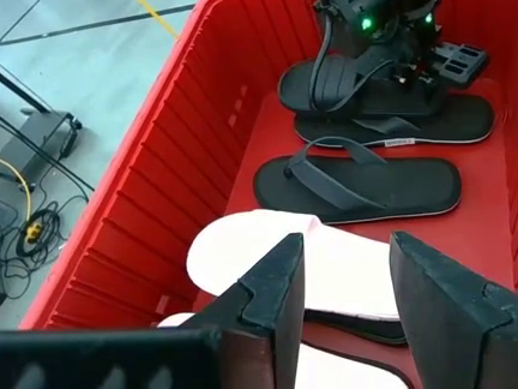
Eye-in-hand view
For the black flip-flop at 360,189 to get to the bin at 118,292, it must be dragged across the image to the left.
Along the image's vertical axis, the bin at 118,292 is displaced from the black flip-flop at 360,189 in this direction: down.
